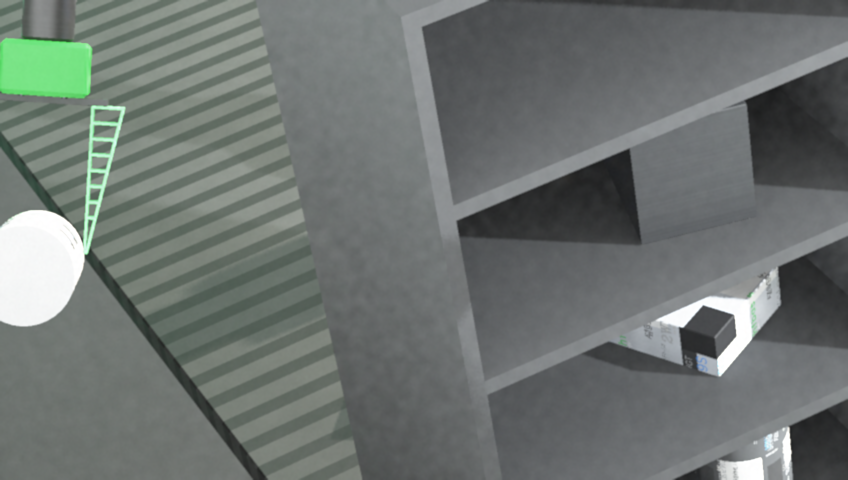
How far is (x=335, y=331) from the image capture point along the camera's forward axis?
6.567 ft

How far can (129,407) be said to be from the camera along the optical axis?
3.619 metres

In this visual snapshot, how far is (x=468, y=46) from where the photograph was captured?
177.8 centimetres

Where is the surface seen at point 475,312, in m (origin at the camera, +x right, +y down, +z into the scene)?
(0.035, 0.050, 1.781)

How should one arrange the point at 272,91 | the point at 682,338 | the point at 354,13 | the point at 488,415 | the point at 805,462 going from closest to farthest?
the point at 354,13 < the point at 488,415 < the point at 682,338 < the point at 805,462 < the point at 272,91

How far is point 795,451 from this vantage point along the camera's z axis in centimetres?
205.2

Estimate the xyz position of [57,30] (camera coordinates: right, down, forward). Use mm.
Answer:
(-292, -167, 2063)

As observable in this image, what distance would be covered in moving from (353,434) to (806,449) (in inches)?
14.21

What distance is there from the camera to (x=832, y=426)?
6.788ft

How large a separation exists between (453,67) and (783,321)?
0.363 meters

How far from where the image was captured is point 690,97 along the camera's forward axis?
5.543 feet

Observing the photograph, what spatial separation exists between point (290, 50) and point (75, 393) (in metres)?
1.933

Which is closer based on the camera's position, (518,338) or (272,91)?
(518,338)

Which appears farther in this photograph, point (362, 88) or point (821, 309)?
point (821, 309)

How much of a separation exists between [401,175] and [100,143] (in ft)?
3.135

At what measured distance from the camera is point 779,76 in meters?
1.702

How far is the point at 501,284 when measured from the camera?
180.1cm
